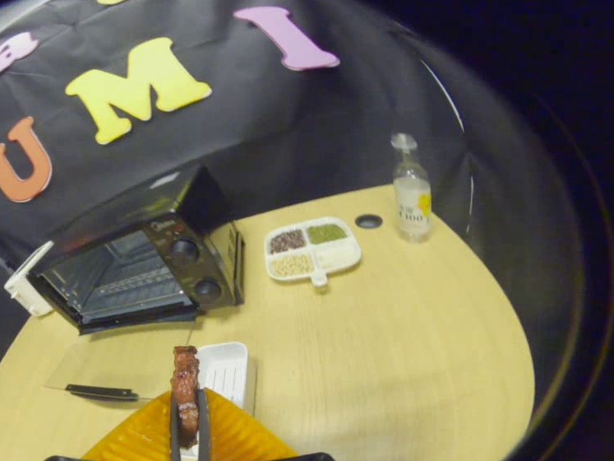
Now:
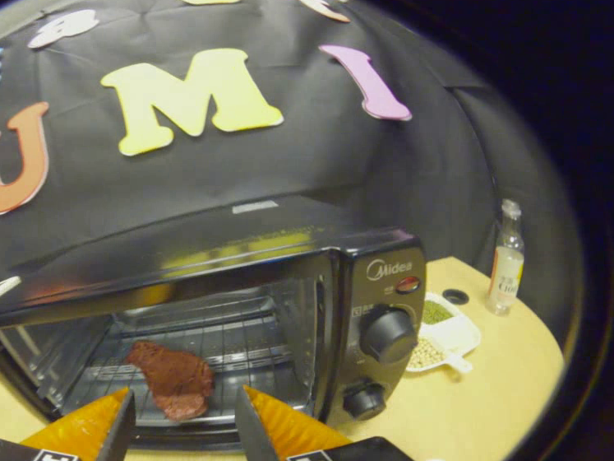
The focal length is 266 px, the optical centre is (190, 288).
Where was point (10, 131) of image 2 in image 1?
[12, 142]
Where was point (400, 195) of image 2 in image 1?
[338, 132]
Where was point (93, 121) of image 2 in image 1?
[71, 123]
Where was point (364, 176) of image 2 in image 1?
[294, 122]
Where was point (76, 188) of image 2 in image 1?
[76, 173]
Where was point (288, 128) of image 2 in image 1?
[218, 97]
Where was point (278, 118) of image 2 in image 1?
[207, 90]
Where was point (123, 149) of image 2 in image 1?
[99, 140]
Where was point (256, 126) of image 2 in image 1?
[191, 101]
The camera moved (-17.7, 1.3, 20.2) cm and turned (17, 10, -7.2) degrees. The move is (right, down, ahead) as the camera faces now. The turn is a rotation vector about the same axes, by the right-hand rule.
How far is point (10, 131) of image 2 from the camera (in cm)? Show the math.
Match in image 1: (12, 142)
Lens distortion: too large to triangulate
Depth by eye ≈ 45.2 cm
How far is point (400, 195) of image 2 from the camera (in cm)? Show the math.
Match in image 1: (338, 132)
Lens distortion: too large to triangulate
Depth by eye ≈ 43.2 cm
